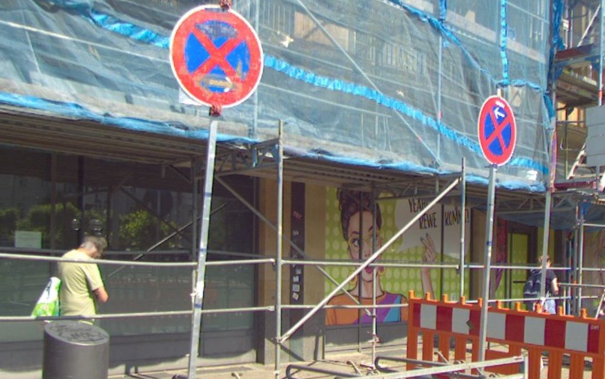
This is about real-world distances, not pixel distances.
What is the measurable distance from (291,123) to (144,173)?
2.40m

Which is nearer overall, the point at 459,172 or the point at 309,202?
the point at 459,172

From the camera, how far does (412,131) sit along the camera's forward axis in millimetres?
8793

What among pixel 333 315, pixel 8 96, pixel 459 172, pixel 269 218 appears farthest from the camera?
pixel 333 315

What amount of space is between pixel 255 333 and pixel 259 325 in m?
0.17

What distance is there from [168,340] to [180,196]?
1.81 m

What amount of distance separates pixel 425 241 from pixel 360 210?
1.76 m

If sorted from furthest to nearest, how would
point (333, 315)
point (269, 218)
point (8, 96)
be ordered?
point (333, 315), point (269, 218), point (8, 96)

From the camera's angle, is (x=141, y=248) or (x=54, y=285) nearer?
(x=54, y=285)

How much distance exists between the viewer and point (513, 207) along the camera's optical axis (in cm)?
1176

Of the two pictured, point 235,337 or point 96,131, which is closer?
point 96,131

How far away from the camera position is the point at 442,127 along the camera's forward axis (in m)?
9.21

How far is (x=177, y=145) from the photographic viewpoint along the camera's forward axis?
24.0 feet

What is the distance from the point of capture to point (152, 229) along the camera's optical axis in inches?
343

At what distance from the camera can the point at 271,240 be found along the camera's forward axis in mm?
9780

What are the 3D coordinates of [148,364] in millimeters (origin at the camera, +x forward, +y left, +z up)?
(8420, 1958, -2113)

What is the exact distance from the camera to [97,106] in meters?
6.00

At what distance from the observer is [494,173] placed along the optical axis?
1004 cm

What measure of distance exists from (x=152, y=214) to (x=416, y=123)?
3512 mm

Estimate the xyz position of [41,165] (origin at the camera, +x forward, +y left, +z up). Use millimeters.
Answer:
(7795, 2989, 263)

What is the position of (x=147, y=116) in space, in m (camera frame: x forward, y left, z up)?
(6.33, 1.42, 0.63)

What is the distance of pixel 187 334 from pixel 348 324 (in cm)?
306

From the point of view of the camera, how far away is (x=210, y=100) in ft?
14.1
